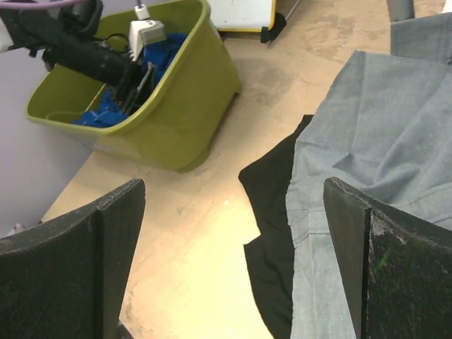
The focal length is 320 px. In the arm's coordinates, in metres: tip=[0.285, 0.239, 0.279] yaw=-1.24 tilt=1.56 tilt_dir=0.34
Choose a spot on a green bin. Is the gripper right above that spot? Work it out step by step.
Green bin: pixel (169, 133)
Going straight down, the gripper lands at: (350, 299)
Error right in the image ~ -0.187 m
Error up in the image ~ 0.220 m
Image right, in the arm's axes = (cos(yaw), sin(yaw)) = (cos(-1.24), sin(-1.24)) = (0.325, -0.946)
Image up, in the arm's axes = (-sin(yaw), cos(yaw)) = (0.946, 0.325)
Move = error right * image right + error up * image up = -0.187 * (0.325, -0.946) + 0.220 * (0.946, 0.325) = (0.147, 0.248) m
Target = tip + move = (0.285, 0.239) + (0.147, 0.248) = (0.432, 0.487) m
Distance to move = sqrt(0.147**2 + 0.248**2) = 0.288 m
Lined up (within 0.02 m)? 0.288 >= 0.02, so no
